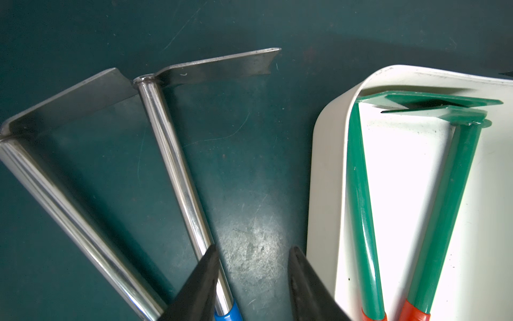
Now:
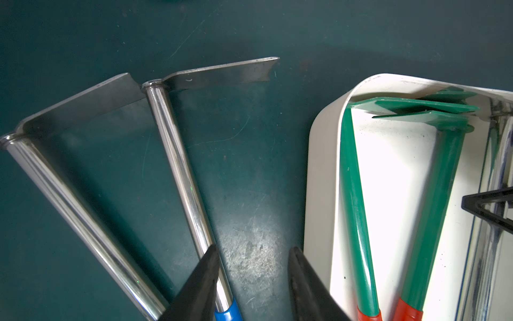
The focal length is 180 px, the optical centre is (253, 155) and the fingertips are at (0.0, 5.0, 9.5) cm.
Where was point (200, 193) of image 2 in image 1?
[197, 194]
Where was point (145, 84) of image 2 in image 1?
[136, 80]
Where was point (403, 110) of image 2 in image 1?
[416, 105]
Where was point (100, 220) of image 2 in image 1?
[94, 222]
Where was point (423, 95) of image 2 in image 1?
[438, 88]
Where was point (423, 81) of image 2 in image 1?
[440, 73]
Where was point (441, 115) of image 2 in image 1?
[457, 109]
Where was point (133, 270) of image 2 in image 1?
[130, 273]
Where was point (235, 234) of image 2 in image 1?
[235, 236]
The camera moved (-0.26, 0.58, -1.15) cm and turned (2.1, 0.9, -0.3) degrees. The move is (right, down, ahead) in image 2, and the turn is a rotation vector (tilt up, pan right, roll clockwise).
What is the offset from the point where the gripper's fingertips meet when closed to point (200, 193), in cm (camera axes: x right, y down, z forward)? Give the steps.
Match in image 1: (197, 194)
Lens distortion: small
Corrected for the turn = (197, 194) rotated by (-2.1, -0.9, 0.3) degrees = (193, 201)
Disparity in y = 201 − 193 = 8 px, too small to triangulate
Depth by eye ≈ 19.6 cm
Right of the camera ≈ -5.9 cm
Down from the camera ≈ 3.9 cm
Offset = (right, down, depth) − fingertips = (-5.9, 3.9, 19.6) − (0.0, 5.0, 9.5) = (-5.9, -1.1, 10.1) cm
Is that point where the fingertips would close? no
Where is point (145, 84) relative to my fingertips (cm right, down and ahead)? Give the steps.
Match in image 1: (136, 80)
Lens distortion: small
Corrected for the turn = (136, 80) rotated by (-2.1, -0.9, 0.3) degrees = (134, 86)
Disparity in x = 134 − 145 = -11 px
Pixels from centre = 134 − 253 = -119 px
Depth = (focal length × move right − pixels from centre × move ahead) ÷ disparity = (180 × (-0.26) − (-119) × (-1.15)) ÷ (-11) = (-46.8 − 136.85) ÷ (-11) = -183.65 ÷ (-11) = 16.7 cm
Right of the camera ≈ -10.1 cm
Down from the camera ≈ -6.2 cm
Offset = (right, down, depth) − fingertips = (-10.1, -6.2, 16.7) − (0.0, 5.0, 9.5) = (-10.1, -11.2, 7.2) cm
Is that point where the fingertips would close? no
